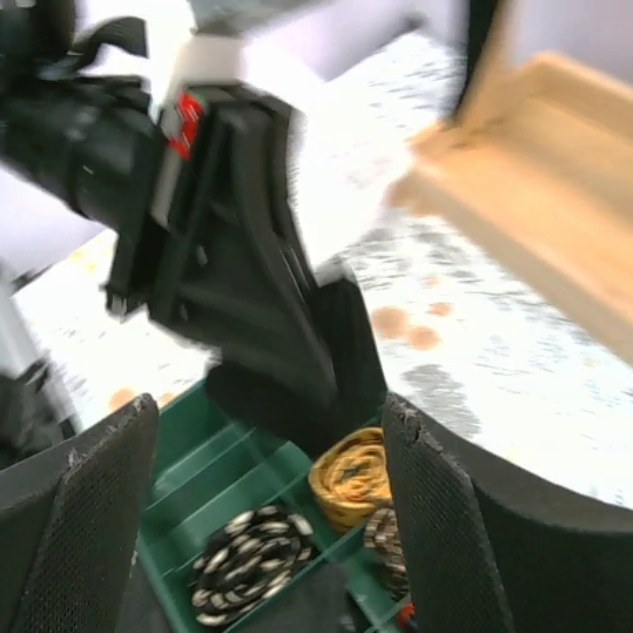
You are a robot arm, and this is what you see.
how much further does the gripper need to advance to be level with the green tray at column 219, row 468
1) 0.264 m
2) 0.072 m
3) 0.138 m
3) 0.138 m
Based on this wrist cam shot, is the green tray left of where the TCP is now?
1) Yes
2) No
1) Yes
